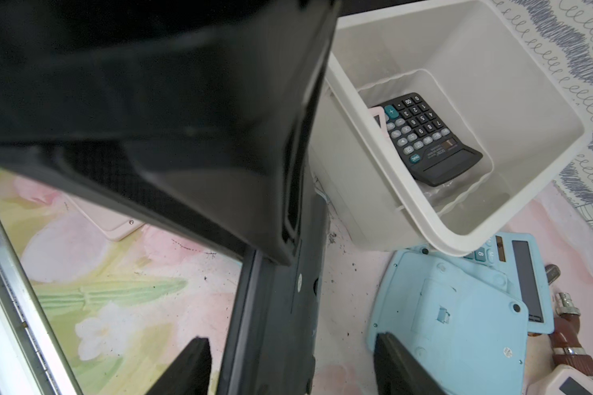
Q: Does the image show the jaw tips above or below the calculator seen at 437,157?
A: below
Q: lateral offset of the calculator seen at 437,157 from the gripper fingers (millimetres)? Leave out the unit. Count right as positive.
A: 205
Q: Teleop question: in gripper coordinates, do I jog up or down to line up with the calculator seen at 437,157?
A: down
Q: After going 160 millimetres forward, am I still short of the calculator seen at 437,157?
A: yep
